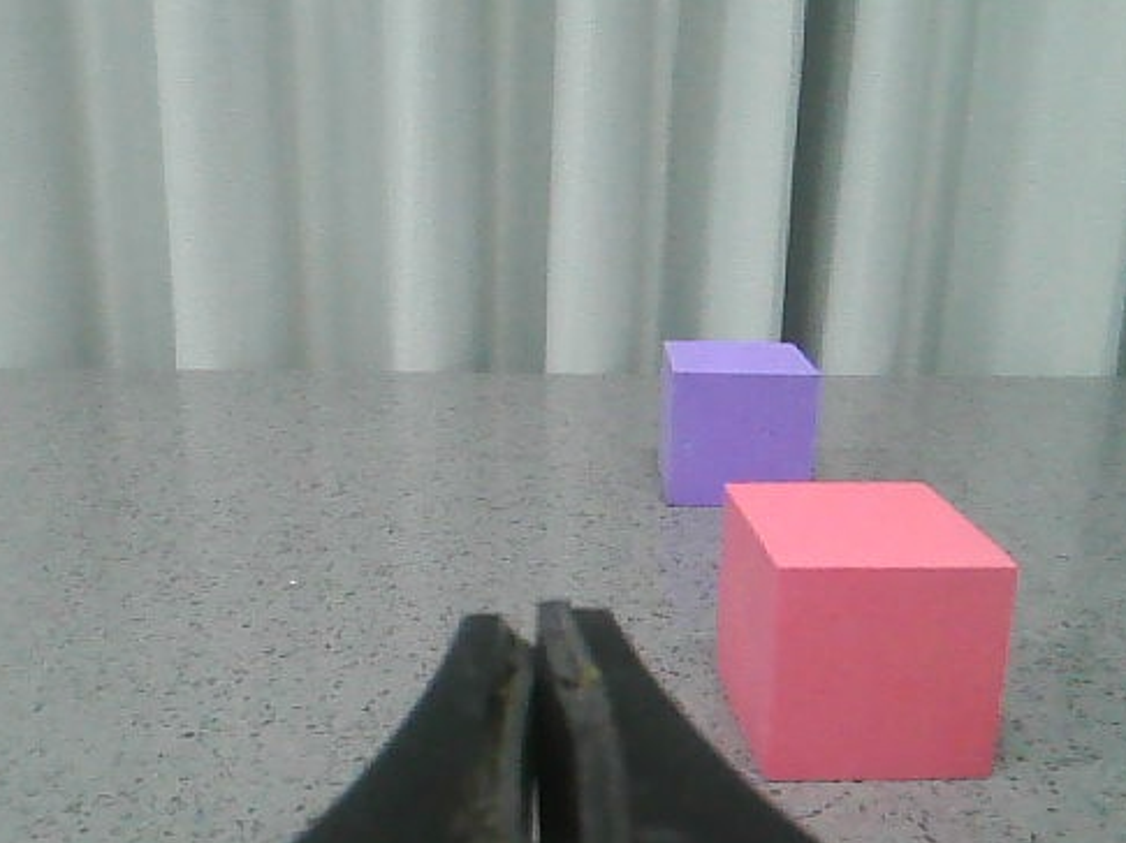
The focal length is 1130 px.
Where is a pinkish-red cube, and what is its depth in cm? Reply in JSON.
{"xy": [865, 600], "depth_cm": 28.1}
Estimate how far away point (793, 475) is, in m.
0.484
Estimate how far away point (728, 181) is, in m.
0.690
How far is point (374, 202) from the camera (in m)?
0.698
